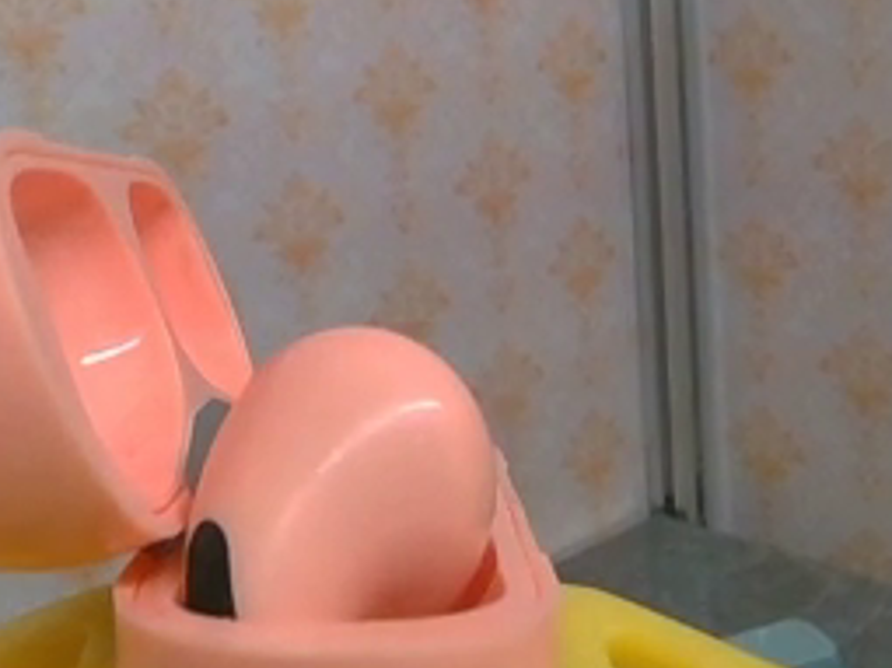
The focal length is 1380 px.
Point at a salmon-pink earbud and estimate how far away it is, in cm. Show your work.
Position in the image: (348, 494)
Opposite edges: (201, 475), (494, 475)
Apparent size = 494 − 201 = 293 px
Actual size ≈ 1.5 cm
Depth = focal length × actual size / apparent size = 1380 × 1.5 / 293 = 7.1 cm
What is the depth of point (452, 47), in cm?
78.0
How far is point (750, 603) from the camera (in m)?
0.733
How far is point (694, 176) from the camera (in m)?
0.865
